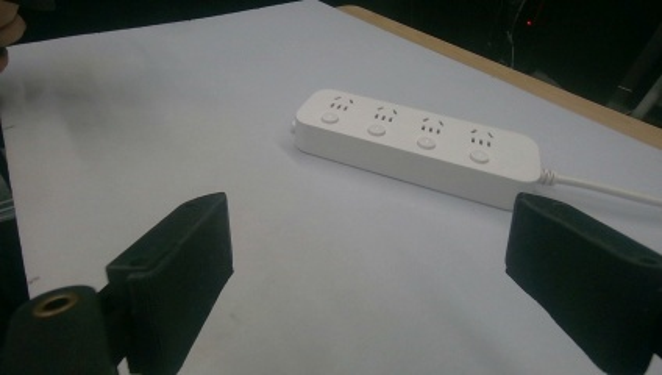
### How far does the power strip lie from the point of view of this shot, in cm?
Seen from the camera, the power strip lies at a depth of 26.0 cm.

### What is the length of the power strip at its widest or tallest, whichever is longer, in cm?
The overall length of the power strip works out to 19.8 cm.

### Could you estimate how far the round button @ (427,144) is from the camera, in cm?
The distance between the lens and the round button @ (427,144) is 27.0 cm.

